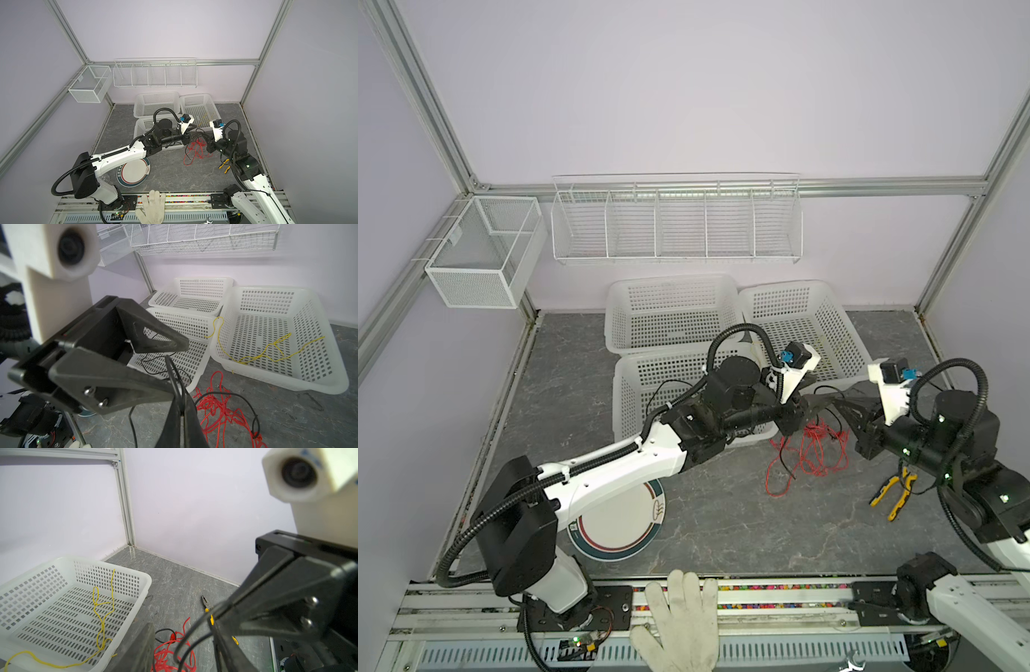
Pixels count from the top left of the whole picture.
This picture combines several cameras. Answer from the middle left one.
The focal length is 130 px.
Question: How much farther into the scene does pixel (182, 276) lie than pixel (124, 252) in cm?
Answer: Pixel (182, 276) sits 12.6 centimeters further back.

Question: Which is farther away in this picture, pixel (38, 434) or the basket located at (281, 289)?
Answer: The basket located at (281, 289) is the farther one.

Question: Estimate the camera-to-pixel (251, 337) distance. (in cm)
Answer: Around 45.7 centimeters.

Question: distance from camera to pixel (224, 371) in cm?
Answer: Close to 40.6 centimeters.

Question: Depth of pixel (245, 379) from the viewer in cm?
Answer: That's 37.6 centimeters.

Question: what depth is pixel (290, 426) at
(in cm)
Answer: It's about 28.8 centimeters away.

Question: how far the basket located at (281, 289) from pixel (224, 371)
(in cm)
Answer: Best guess: 33.9 centimeters.

